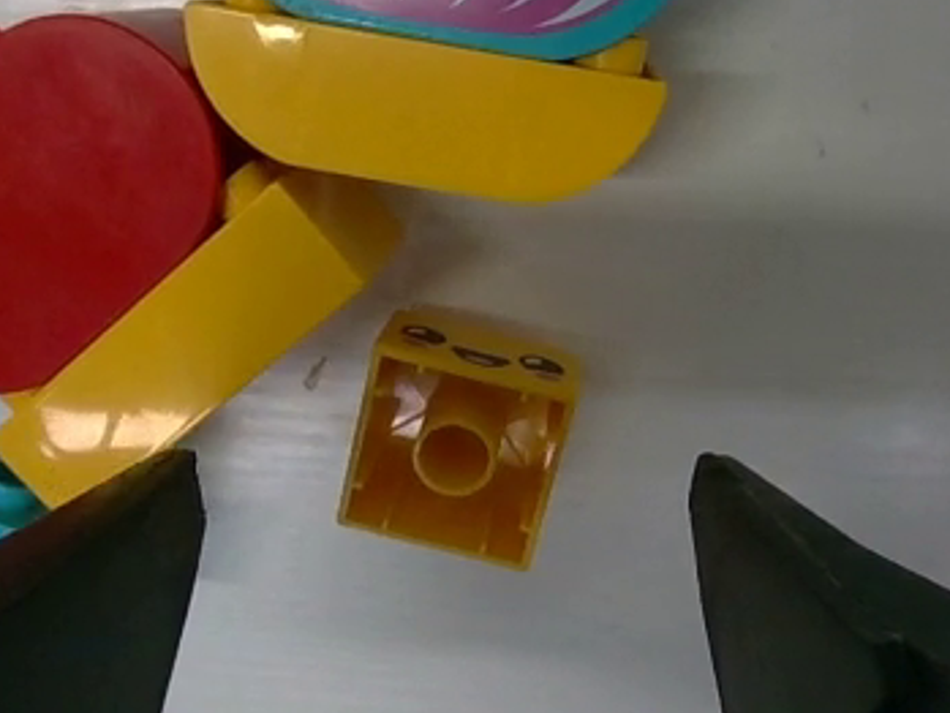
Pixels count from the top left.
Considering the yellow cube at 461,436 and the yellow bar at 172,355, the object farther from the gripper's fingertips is the yellow bar.
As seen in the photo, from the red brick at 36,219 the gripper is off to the right.
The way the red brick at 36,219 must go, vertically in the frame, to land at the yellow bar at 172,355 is down.
